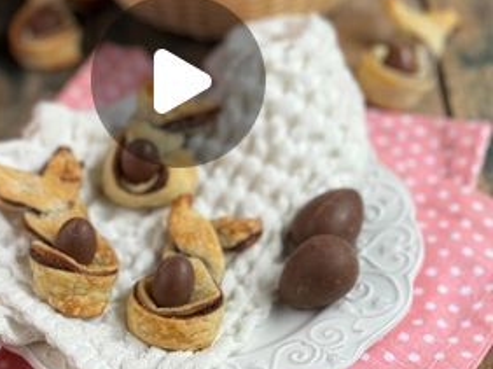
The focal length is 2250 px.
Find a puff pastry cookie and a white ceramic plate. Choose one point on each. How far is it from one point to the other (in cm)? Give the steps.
Puff pastry cookie: pixel (56, 233), depth ≈ 120.1 cm
White ceramic plate: pixel (305, 333), depth ≈ 119.0 cm
Gap across the image ≈ 14.1 cm
Depth gap = 120.1 - 119.0 = 1.1 cm
Distance = √(gap across the image² + depth gap²) = √(14.1² + 1.1²) = 14.1 cm
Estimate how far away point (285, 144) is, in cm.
126.3
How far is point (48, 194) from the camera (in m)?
1.23
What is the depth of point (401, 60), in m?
1.38
